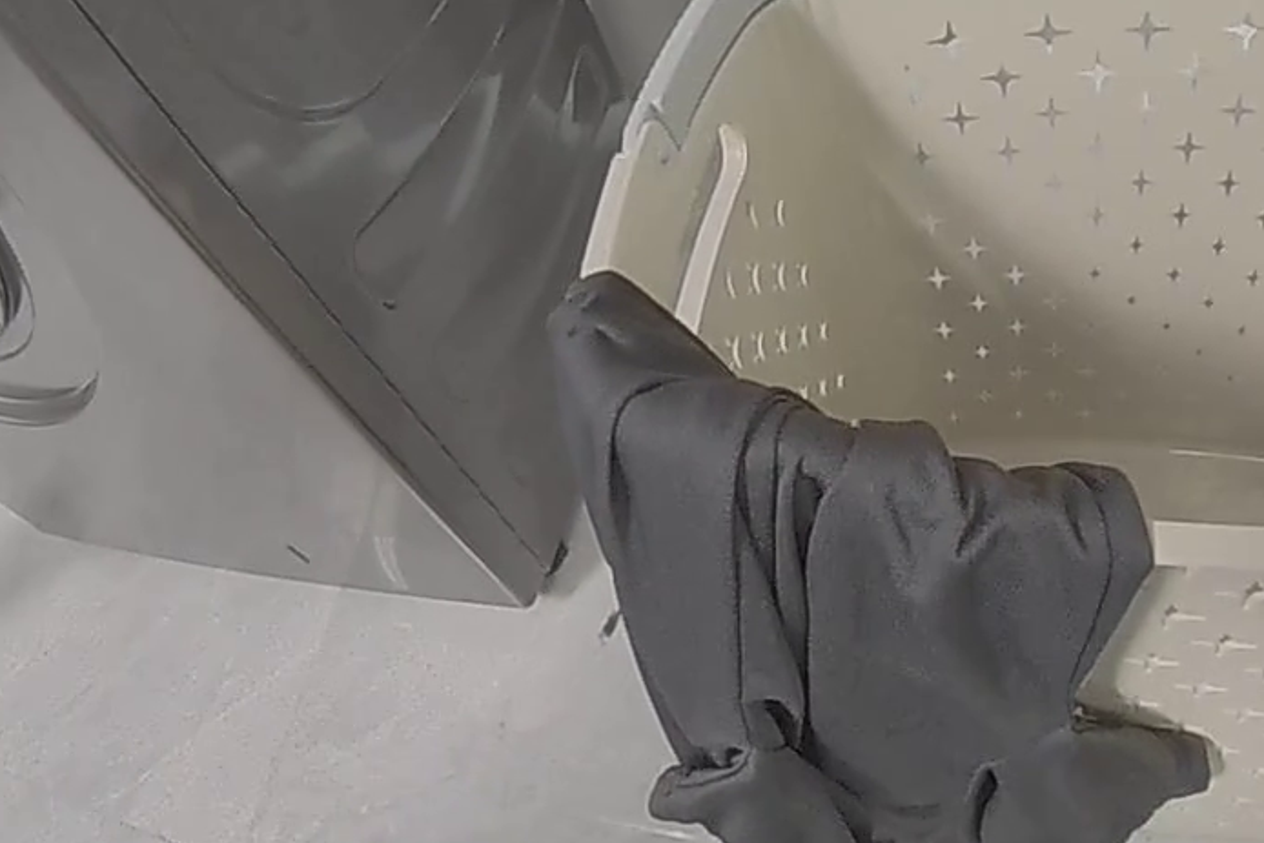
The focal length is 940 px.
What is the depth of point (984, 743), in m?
0.29
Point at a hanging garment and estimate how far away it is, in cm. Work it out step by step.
Position in the image: (862, 639)
Edge pixels: (625, 634), (1143, 515)
Size in pixels = √((1143 − 625)² + (634 − 515)²) = 531 px
Actual size ≈ 14.1 cm
Distance from the camera = focal length × actual size / size in pixels = 940 × 14.1 / 531 = 25.0 cm
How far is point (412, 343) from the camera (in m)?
0.49
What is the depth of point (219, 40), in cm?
35.6
